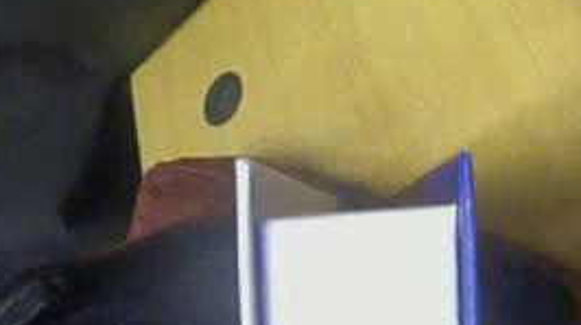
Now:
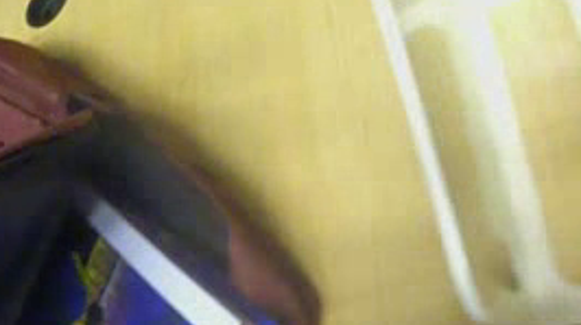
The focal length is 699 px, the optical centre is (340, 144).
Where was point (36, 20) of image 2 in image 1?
[216, 118]
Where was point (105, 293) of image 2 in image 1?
out of view
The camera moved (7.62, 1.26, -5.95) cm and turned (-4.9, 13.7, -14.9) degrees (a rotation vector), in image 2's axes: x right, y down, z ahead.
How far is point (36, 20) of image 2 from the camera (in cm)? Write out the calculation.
In image 1: (216, 118)
Lens distortion: too large to triangulate
Depth by eye ≈ 61.8 cm
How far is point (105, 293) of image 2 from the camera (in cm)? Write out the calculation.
In image 1: out of view, so can't triangulate
Depth by eye ≈ 37.6 cm
